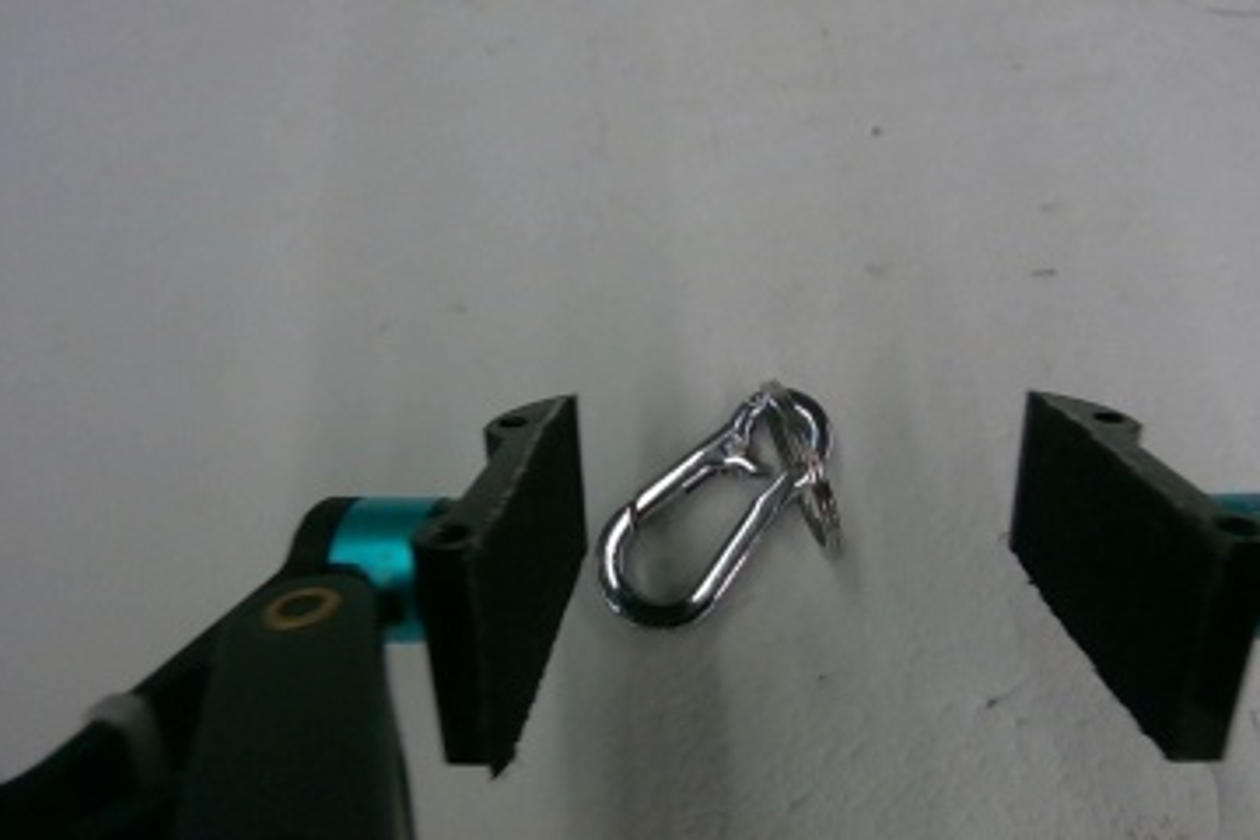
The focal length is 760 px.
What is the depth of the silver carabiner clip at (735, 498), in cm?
13.5
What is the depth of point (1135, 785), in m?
0.123
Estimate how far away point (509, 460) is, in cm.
8.4
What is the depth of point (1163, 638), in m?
0.075
